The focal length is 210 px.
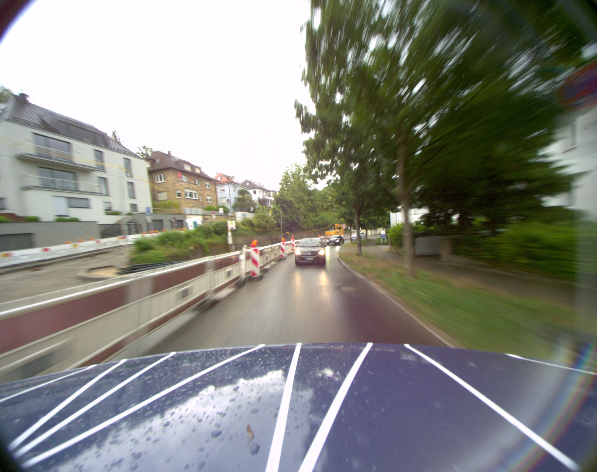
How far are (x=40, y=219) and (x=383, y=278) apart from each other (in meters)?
27.1

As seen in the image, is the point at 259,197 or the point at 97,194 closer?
the point at 97,194

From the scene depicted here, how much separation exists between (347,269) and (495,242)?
5.39m

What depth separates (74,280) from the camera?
11.5 m

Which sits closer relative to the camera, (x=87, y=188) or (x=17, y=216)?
(x=17, y=216)

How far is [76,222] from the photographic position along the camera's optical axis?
19.5 meters

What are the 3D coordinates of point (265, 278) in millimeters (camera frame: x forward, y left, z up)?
(9004, 1479, -1697)

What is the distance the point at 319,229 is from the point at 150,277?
4360cm

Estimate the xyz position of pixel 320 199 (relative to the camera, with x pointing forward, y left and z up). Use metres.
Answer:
(60.28, -5.87, 11.14)

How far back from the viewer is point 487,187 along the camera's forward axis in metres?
7.54

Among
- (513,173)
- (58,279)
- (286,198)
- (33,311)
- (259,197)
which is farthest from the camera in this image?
(259,197)

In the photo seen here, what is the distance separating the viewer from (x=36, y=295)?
8.93 m

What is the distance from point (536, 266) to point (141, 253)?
744 inches

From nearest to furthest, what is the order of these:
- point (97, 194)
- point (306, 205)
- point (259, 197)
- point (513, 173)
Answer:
point (513, 173), point (97, 194), point (306, 205), point (259, 197)

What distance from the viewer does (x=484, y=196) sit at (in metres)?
7.08

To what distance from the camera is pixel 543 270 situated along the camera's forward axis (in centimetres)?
552

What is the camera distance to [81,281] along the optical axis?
11050mm

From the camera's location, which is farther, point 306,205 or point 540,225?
point 306,205

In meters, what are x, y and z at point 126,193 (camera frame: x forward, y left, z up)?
(27.75, 22.92, 5.91)

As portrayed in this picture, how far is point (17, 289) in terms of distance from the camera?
32.6 feet

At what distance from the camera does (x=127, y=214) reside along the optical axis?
27.1 metres

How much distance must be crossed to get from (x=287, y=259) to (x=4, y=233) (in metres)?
21.5

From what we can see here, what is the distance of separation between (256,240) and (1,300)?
22.3 meters
